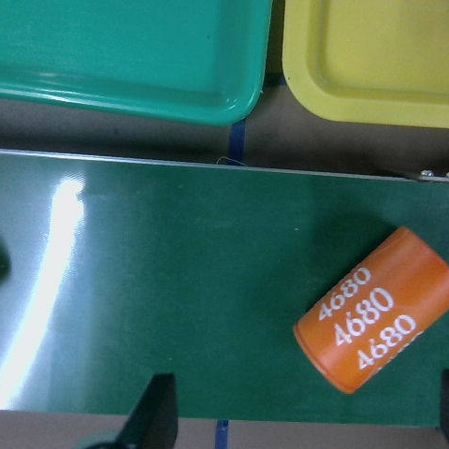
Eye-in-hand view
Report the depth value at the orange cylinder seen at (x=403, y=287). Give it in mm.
211
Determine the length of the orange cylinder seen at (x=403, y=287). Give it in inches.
3.2
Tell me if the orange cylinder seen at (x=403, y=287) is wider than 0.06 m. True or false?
False.
